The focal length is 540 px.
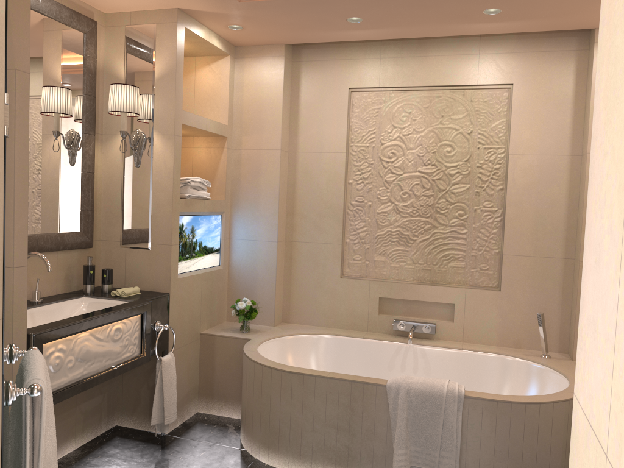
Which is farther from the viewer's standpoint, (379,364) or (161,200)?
(379,364)

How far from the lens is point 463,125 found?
11.6 ft

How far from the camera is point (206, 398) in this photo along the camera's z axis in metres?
3.56

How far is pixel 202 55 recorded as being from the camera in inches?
149

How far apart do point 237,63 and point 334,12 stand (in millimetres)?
995

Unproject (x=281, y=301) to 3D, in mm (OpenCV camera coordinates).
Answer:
(-219, 494, 3928)

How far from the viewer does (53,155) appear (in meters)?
2.88

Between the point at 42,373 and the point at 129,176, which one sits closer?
the point at 42,373

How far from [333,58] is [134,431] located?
274cm

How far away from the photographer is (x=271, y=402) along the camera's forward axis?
2.88 meters

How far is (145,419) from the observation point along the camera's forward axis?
3.26m

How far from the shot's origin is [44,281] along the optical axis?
9.50 ft

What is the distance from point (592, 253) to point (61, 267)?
292 centimetres

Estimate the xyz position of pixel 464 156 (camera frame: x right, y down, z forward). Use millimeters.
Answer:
(1004, -511, 3553)

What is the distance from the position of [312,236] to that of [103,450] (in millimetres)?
1866

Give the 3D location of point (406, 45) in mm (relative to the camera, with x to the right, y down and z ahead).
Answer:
(629, -1259, 3608)

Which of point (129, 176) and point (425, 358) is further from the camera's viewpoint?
point (425, 358)

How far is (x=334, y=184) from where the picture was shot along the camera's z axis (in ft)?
12.4

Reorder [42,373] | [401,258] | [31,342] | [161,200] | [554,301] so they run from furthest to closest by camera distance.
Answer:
1. [401,258]
2. [554,301]
3. [161,200]
4. [31,342]
5. [42,373]

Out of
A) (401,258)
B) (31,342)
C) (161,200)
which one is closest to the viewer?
(31,342)

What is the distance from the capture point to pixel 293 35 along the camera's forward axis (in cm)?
351

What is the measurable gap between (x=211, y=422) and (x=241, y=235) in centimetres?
127

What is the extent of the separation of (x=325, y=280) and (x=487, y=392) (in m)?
1.28
